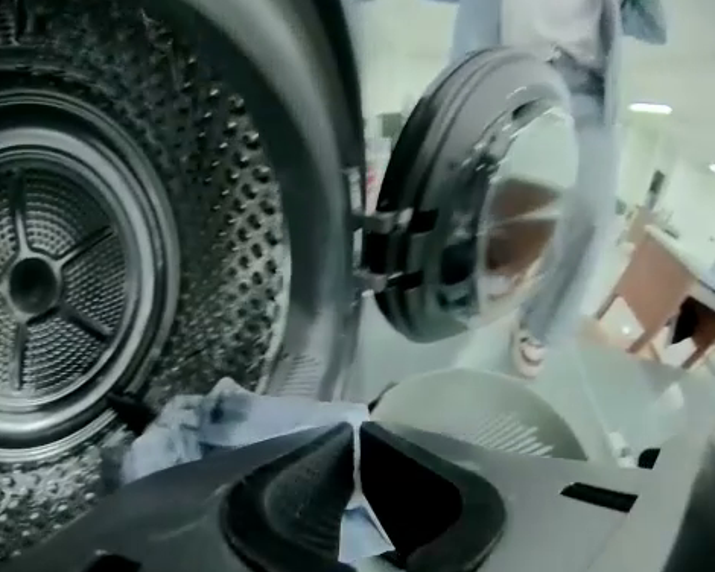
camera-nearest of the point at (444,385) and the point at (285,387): point at (285,387)
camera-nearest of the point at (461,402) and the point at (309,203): point at (309,203)
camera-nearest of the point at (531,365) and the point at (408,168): point at (408,168)
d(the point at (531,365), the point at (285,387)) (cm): 71.8
